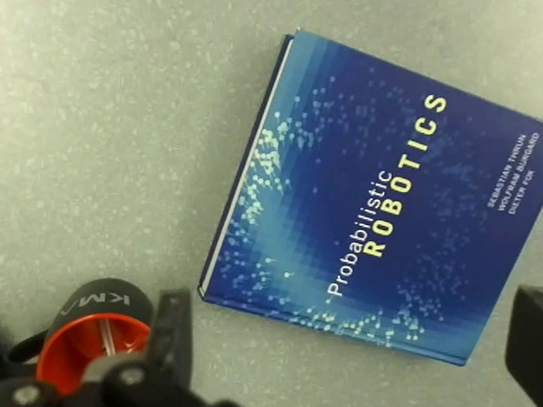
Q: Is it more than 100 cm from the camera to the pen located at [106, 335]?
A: No
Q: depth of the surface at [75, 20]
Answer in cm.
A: 42
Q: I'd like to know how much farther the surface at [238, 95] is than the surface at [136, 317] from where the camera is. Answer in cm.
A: 6
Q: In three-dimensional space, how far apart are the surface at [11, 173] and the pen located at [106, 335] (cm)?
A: 14
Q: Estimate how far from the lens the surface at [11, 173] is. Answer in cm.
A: 43
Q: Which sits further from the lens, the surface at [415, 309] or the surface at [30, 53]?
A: surface at [415, 309]
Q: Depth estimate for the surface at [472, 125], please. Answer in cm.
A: 46
